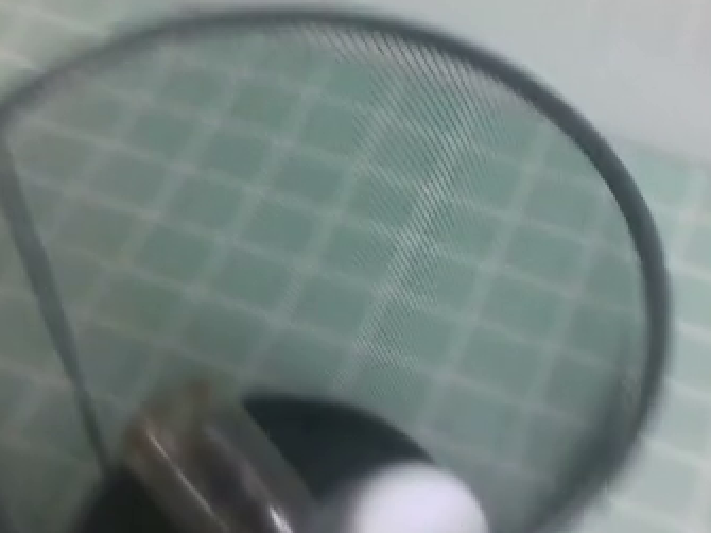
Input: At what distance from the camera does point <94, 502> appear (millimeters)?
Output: 599 millimeters
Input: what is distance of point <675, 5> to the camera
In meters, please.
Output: 0.655 meters
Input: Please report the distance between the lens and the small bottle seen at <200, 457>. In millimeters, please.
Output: 575 millimeters
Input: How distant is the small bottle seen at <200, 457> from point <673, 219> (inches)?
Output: 13.0 inches
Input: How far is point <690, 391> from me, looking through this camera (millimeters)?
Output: 679 millimeters
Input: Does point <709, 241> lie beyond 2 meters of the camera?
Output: no
